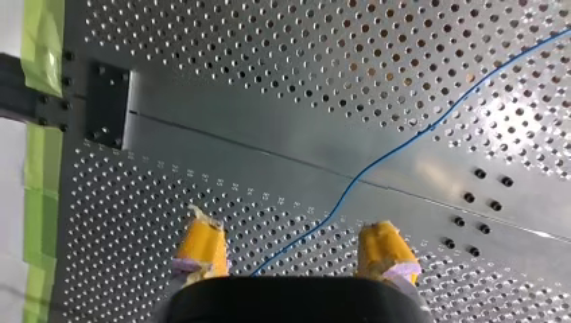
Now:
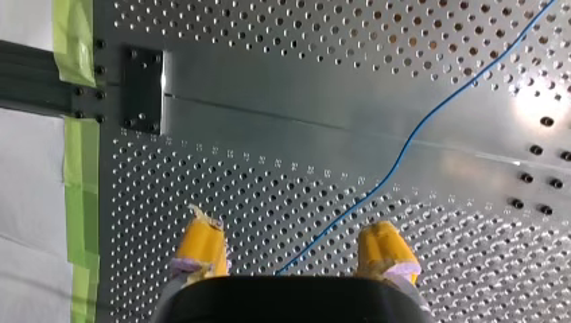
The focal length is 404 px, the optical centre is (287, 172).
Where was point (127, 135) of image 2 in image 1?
[90, 146]
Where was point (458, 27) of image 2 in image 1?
[408, 82]
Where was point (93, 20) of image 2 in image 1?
[63, 33]
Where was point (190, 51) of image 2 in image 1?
[157, 74]
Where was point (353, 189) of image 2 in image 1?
[304, 217]
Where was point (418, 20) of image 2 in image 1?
[372, 72]
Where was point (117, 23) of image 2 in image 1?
[88, 39]
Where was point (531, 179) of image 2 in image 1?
[463, 223]
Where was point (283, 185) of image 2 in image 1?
[239, 207]
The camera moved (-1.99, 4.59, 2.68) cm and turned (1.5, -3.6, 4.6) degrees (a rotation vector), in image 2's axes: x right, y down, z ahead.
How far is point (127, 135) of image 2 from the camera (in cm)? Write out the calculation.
Match in image 1: (90, 146)
Lens distortion: small
Without the rotation = (90, 146) rotated by (-1.5, 3.6, -4.6) degrees = (120, 172)
Disparity in y = 172 - 135 = 37 px
Pixels from centre = 172 - 172 = 0 px
Depth = (focal length * move down - pixels from centre * move ahead) / disparity = (404 * 4.59 - 0 * 2.68) / 37 = (1854.36 - 0) / 37 = 1854.36 / 37 = 50.1 cm
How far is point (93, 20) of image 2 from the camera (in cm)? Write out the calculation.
Match in image 1: (63, 33)
Lens distortion: small
Without the rotation = (63, 33) rotated by (-1.5, 3.6, -4.6) degrees = (87, 66)
Disparity in y = 66 - 20 = 46 px
Pixels from centre = 66 - 172 = -106 px
Depth = (focal length * move down - pixels from centre * move ahead) / disparity = (404 * 4.59 - (-106) * 2.68) / 46 = (1854.36 - (-284.08)) / 46 = 2138.44 / 46 = 46.5 cm
